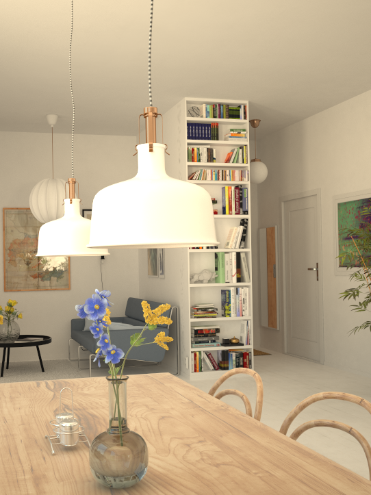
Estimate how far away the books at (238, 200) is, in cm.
649.4
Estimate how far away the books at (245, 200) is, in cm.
650.4
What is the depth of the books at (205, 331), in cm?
637.3
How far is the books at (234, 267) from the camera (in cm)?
646.8
